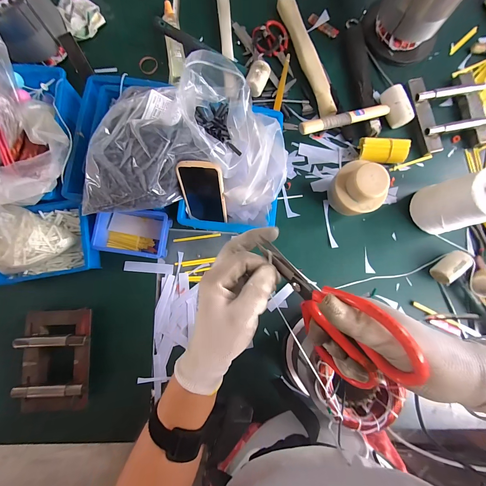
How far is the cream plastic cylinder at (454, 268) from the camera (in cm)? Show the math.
Endpoints: (436, 281), (468, 253)
Physical size: about 10.1 cm
Size in the image = sqrt((468 - 436)^2 + (281 - 253)^2) = 43 px
Focal length: about 240 px
Distance = focal length * physical size / size in the image = 240 * 10.1 / 43 = 56.4 cm
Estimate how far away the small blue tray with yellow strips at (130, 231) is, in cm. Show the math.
Endpoints: (93, 228), (167, 236)
Physical size: about 16.2 cm
Size in the image = sqrt((167 - 93)^2 + (236 - 228)^2) = 74 px
Distance = focal length * physical size / size in the image = 240 * 16.2 / 74 = 52.5 cm
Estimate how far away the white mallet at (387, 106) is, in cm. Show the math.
Endpoints: (301, 133), (406, 91)
Physical size: about 27.4 cm
Size in the image = sqrt((406 - 301)^2 + (133 - 91)^2) = 113 px
Distance = focal length * physical size / size in the image = 240 * 27.4 / 113 = 58.2 cm
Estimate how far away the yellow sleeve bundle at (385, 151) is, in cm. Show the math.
Endpoints: (358, 147), (410, 150)
Physical size: about 12.6 cm
Size in the image = sqrt((410 - 358)^2 + (150 - 147)^2) = 52 px
Distance = focal length * physical size / size in the image = 240 * 12.6 / 52 = 58.2 cm
